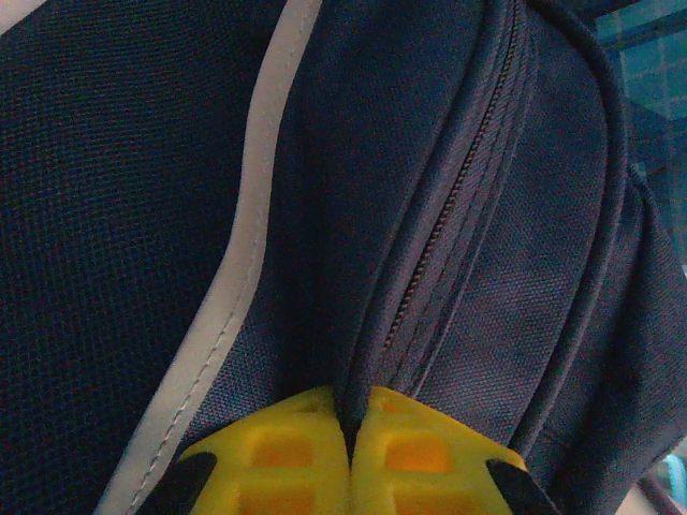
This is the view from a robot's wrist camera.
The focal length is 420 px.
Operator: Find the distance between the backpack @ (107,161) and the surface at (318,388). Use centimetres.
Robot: The distance is about 6.9 centimetres.
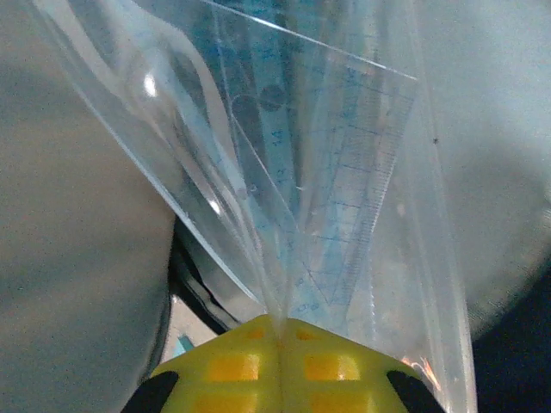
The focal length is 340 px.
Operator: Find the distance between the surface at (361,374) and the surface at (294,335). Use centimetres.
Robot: The distance is about 1.9 centimetres.
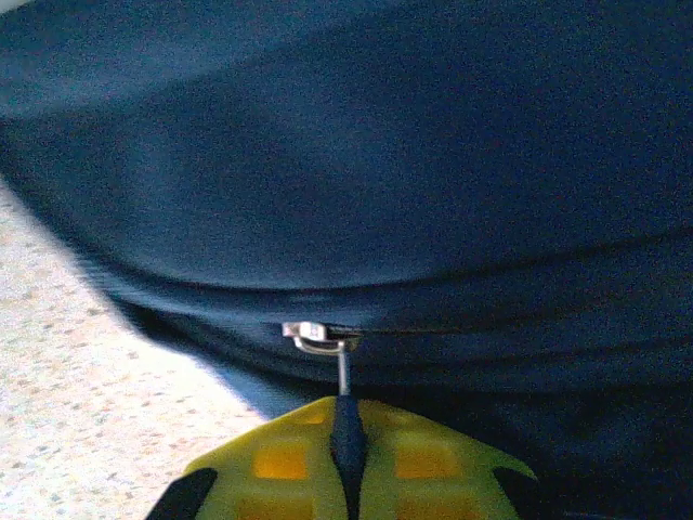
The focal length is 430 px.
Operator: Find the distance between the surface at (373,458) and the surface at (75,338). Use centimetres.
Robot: The distance is about 16.5 centimetres.
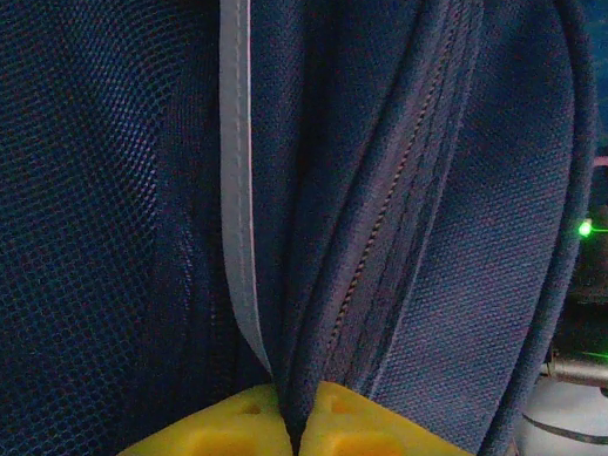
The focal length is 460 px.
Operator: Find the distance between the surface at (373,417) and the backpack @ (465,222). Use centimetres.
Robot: The distance is about 4.6 centimetres.
